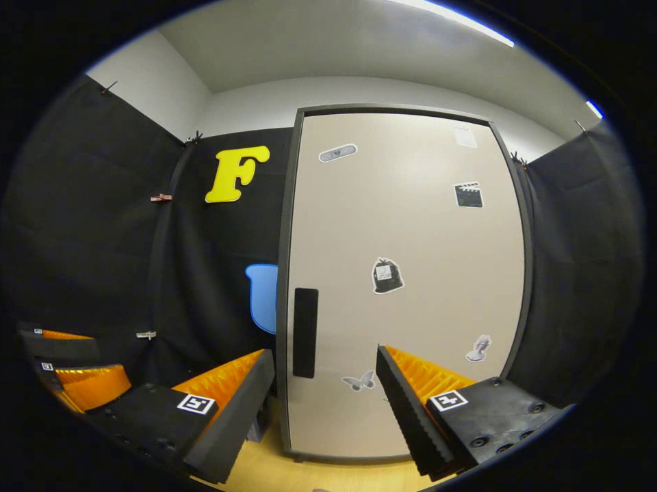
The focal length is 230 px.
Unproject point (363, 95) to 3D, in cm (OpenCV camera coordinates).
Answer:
(21.5, -99.9, 98.0)

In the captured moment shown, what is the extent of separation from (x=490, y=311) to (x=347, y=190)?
284 mm

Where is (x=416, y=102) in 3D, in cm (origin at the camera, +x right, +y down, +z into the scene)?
(52.3, -95.4, 94.6)

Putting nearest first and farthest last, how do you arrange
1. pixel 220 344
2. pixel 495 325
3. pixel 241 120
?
pixel 495 325, pixel 220 344, pixel 241 120

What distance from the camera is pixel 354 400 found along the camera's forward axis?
0.249m

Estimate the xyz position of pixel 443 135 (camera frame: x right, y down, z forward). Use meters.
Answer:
(0.191, -0.208, 0.283)

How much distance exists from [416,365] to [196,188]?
1.079 metres

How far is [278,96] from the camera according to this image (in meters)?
1.022

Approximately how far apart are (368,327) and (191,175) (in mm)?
1069

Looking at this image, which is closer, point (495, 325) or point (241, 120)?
point (495, 325)

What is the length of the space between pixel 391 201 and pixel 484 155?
0.198 meters

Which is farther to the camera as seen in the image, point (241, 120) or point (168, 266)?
point (241, 120)

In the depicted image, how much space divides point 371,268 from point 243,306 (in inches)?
25.26

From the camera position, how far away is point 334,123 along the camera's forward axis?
0.327m

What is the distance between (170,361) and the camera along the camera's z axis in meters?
0.663

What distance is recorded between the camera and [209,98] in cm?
104.4

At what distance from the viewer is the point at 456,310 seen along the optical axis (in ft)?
0.800

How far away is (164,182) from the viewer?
2.624 ft

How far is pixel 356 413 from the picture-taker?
245mm

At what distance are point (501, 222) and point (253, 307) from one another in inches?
30.42

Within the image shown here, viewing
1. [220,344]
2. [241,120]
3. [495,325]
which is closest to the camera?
[495,325]

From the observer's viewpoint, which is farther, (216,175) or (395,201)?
(216,175)

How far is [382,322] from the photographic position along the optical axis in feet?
0.864
